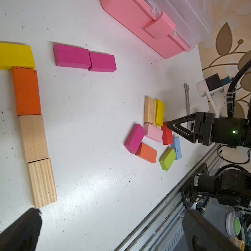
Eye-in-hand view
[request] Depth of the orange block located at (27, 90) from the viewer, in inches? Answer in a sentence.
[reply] The orange block located at (27, 90) sits 8.0 inches from the camera.
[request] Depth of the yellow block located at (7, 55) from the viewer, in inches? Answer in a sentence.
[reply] The yellow block located at (7, 55) sits 7.5 inches from the camera.
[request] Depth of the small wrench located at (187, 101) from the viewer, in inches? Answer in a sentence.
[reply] The small wrench located at (187, 101) sits 20.1 inches from the camera.
